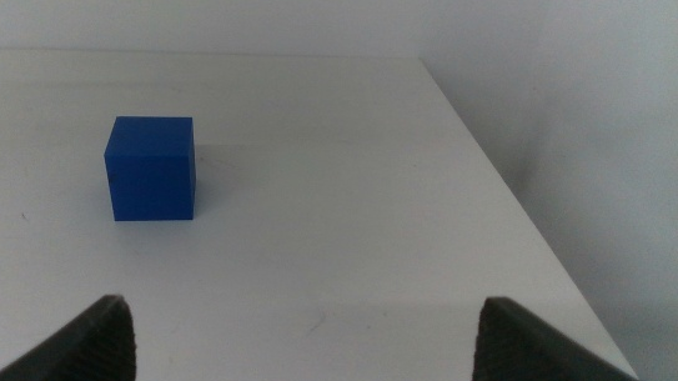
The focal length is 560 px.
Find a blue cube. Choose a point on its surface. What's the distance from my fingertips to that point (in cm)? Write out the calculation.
Where the fingertips would meet: at (310, 333), depth ≈ 11.9 cm
Blue cube: at (149, 156), depth ≈ 35.2 cm
Ahead = object depth − fingertip depth = 35.2 − 11.9 = 23.3 cm
Right of the fingertips ≈ -8.7 cm
Down from the fingertips ≈ -4.8 cm
Distance = √(ahead² + right² + down²) = √(23.3² + (-8.7)² + (-4.8)²) = 25.3 cm
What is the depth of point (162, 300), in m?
0.323
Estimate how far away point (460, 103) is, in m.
0.698
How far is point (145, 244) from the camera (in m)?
0.362
